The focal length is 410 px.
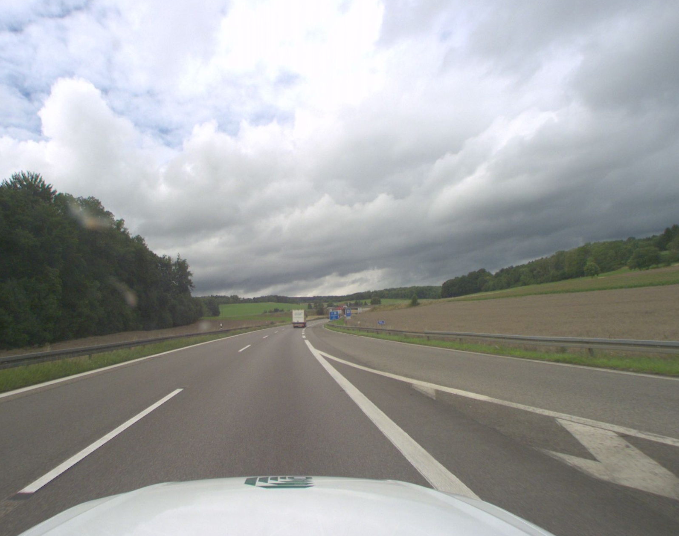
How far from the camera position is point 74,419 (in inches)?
226

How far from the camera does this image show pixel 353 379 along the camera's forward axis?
10.6 m

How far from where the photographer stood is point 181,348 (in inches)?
906

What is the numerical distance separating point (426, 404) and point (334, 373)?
4.77 metres

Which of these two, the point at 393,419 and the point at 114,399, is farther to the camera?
the point at 114,399

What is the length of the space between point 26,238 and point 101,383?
69.1 metres

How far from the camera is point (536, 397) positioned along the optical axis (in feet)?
26.9

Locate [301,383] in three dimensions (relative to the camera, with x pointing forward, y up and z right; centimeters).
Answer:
(985, -280, -98)

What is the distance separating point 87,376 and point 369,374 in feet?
27.2

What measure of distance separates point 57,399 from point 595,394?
1057 cm

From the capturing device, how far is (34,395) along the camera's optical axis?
773cm

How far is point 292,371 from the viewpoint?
1233 centimetres

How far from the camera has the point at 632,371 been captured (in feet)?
38.3

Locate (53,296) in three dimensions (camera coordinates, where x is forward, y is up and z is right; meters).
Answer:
(64.58, -4.53, -49.53)

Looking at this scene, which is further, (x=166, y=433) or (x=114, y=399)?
(x=114, y=399)

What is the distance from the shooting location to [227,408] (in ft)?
22.4

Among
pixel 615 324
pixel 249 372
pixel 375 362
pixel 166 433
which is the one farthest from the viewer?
pixel 615 324

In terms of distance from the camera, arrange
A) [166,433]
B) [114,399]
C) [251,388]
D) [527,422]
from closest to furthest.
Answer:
[166,433], [527,422], [114,399], [251,388]

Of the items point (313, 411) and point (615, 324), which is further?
point (615, 324)

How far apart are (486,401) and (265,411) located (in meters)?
4.01

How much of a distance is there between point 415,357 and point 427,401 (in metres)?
9.03

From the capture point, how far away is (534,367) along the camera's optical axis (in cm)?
1305

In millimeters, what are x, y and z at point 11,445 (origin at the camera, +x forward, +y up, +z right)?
(4332, -2150, -4059)
